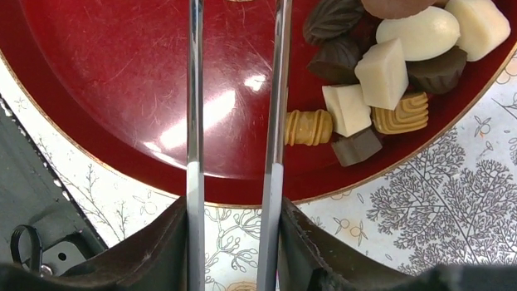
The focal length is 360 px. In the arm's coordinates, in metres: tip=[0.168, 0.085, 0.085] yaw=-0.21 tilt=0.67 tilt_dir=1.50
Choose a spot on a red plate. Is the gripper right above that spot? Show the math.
Red plate: at (86, 14)
Spot straight below the gripper: (249, 162)
Offset right in the image ≈ -0.099 m
Offset up in the image ≈ 0.090 m
Image right, in the arm's axes = (cos(yaw), sin(yaw)) = (cos(-0.21), sin(-0.21)) = (0.978, -0.208)
Image up, in the arm's axes = (-sin(yaw), cos(yaw)) = (0.208, 0.978)
Move = offset right × image right + offset up × image up = -0.099 × (0.978, -0.208) + 0.090 × (0.208, 0.978) = (-0.078, 0.109) m
New position = tip + move = (0.168, 0.085) + (-0.078, 0.109) = (0.090, 0.194) m
Distance to move = √((-0.078)² + 0.109²) = 0.134 m
Lined up (within 0.02 m)? 0.134 ≥ 0.02, so no
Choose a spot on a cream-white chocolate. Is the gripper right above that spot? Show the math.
Cream-white chocolate: at (485, 27)
Spot straight below the gripper: (249, 162)
Offset right in the image ≈ 0.116 m
Offset up in the image ≈ 0.075 m
Image right, in the arm's axes = (cos(yaw), sin(yaw)) = (cos(-0.21), sin(-0.21)) = (0.978, -0.208)
Image up, in the arm's axes = (-sin(yaw), cos(yaw)) = (0.208, 0.978)
Move = offset right × image right + offset up × image up = 0.116 × (0.978, -0.208) + 0.075 × (0.208, 0.978) = (0.129, 0.049) m
New position = tip + move = (0.168, 0.085) + (0.129, 0.049) = (0.297, 0.134) m
Distance to move = √(0.129² + 0.049²) = 0.138 m
Lined up (within 0.02 m)? 0.138 ≥ 0.02, so no
